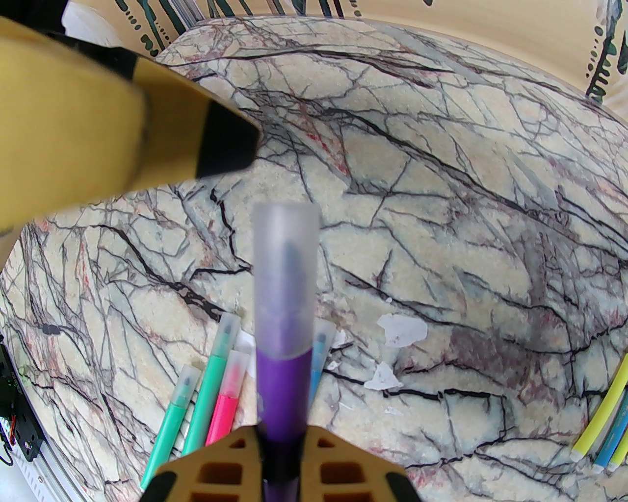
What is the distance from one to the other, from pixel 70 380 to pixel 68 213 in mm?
245

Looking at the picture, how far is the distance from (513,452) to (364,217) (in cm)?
22.3

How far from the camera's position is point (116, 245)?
0.337 meters

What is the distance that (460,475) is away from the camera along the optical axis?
0.158 m

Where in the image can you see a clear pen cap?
(285,275)

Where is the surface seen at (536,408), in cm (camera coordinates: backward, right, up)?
(-15.6, 18.1, -11.0)

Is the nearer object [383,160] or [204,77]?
[383,160]

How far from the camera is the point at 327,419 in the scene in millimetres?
206

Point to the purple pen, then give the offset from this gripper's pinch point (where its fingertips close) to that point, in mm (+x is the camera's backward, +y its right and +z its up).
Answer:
(281, 392), offset (16, -3, 16)

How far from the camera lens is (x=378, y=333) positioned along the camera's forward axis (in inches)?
8.65

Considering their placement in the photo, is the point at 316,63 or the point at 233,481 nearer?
the point at 233,481

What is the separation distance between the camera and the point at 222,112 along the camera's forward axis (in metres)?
0.100

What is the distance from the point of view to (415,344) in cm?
20.8

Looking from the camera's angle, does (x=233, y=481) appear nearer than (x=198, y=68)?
Yes

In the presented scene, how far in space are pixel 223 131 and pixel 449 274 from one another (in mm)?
191

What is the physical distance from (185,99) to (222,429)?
215 mm

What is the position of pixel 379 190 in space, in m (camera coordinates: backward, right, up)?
(-0.262, 0.081, 0.052)

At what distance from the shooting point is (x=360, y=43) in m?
0.353

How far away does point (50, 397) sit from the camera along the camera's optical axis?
0.950 feet
